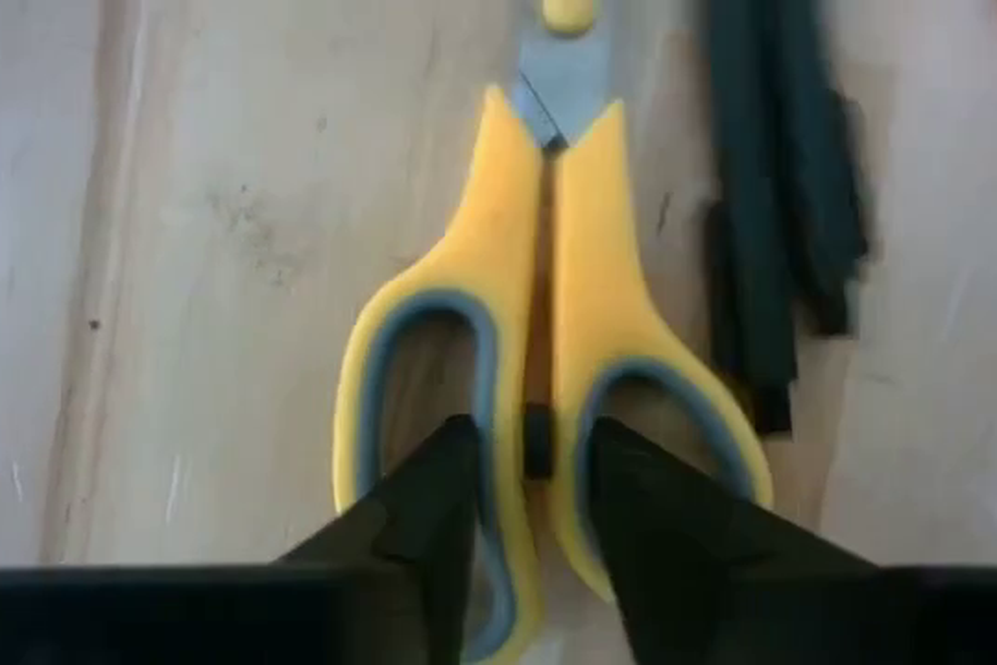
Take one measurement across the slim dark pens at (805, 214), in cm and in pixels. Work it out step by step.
Physical size: about 2.3 cm
Opposite edges: (713, 217), (863, 213)
Apparent size = sqrt((863 - 713)^2 + (217 - 213)^2) = 150 px
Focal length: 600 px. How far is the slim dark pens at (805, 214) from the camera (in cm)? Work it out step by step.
Distance = focal length * physical size / apparent size = 600 * 2.3 / 150 = 9.2 cm
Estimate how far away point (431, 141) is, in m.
0.095
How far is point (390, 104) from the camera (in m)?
0.095
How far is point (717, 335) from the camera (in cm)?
9.4
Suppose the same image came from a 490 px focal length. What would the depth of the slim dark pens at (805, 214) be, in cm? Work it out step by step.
Distance = focal length * physical size / apparent size = 490 * 2.3 / 150 = 7.5 cm
